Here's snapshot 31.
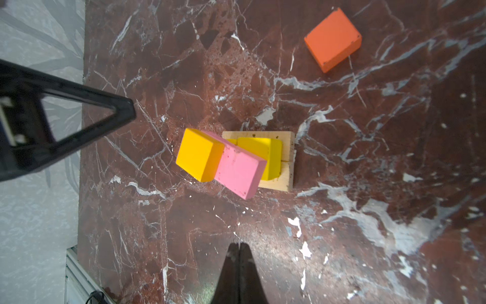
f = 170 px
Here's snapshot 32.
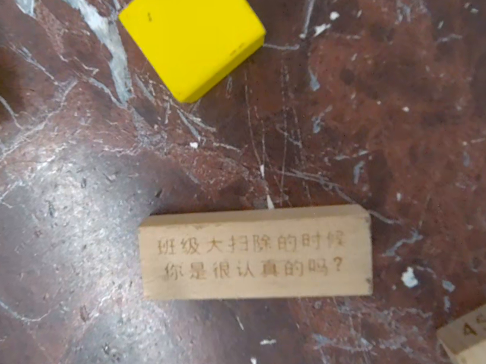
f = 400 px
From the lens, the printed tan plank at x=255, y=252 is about 5.2 inches away.
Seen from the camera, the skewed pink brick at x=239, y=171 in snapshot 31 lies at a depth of 4.8 inches.
